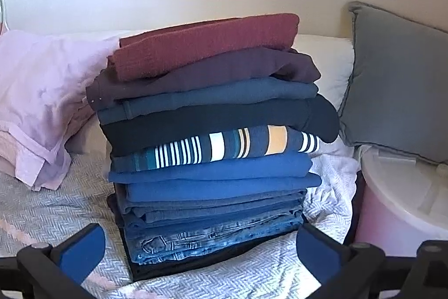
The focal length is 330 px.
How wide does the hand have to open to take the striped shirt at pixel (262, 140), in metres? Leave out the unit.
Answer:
0.041
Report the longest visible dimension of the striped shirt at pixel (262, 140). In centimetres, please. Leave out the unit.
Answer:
31.0
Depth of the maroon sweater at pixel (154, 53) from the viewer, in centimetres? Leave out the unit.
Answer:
41.2
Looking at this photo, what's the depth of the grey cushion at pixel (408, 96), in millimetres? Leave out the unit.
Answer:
713
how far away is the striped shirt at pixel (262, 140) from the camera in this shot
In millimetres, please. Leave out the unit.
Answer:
477
